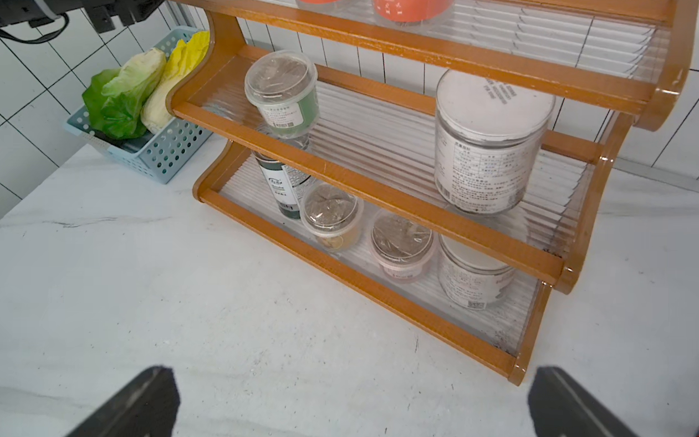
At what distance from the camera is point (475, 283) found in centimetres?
38.2

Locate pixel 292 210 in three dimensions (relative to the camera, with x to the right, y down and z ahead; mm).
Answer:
(-79, -13, 518)

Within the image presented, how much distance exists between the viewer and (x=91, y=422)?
0.079 metres

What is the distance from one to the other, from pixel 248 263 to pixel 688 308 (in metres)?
0.527

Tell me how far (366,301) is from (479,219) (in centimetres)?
19.6

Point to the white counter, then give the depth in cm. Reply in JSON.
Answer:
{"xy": [239, 330], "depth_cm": 48.7}

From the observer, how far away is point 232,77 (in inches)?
19.62

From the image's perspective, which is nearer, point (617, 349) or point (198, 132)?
point (617, 349)

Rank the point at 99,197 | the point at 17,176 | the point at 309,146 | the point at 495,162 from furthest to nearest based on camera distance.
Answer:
the point at 17,176
the point at 99,197
the point at 309,146
the point at 495,162

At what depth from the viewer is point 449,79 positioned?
28.4 cm

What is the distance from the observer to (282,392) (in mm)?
442

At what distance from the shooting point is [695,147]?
1.545ft

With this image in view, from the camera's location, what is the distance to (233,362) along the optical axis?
46.7 centimetres

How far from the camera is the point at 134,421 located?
8.4 cm

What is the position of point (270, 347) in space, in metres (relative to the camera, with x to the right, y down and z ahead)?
(-0.095, 0.142, 0.469)

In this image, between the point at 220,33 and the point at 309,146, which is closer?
the point at 309,146

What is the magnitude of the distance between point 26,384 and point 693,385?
0.756m

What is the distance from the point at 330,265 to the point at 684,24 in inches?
15.63
